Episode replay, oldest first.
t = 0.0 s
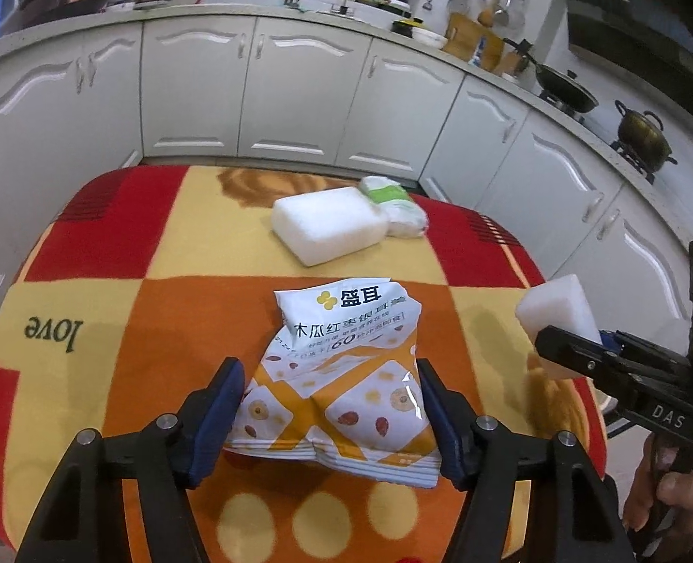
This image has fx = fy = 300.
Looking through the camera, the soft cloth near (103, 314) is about 15.3 cm away.
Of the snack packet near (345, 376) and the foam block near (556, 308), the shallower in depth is the snack packet.
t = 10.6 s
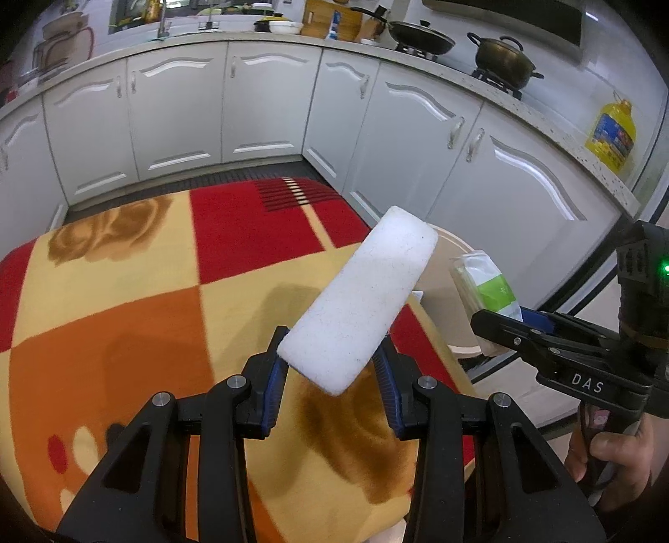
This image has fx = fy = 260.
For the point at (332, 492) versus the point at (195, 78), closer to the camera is the point at (332, 492).
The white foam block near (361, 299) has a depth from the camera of 9.3 cm.
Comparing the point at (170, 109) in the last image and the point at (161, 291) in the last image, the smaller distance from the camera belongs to the point at (161, 291) in the last image.
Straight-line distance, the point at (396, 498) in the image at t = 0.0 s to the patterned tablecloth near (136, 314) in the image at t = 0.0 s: 19.9 cm.
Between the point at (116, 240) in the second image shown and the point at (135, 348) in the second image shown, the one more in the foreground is the point at (135, 348) in the second image shown.
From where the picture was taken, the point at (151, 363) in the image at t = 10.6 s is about 14.8 cm away.
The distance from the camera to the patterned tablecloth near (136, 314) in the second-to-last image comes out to 16.3 cm.
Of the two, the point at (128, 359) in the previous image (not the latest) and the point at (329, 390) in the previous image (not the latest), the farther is the point at (128, 359) in the previous image (not the latest).
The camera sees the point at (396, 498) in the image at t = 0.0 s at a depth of 13.3 cm.
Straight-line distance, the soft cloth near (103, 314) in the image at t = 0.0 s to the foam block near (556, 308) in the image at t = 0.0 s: 28.2 cm.
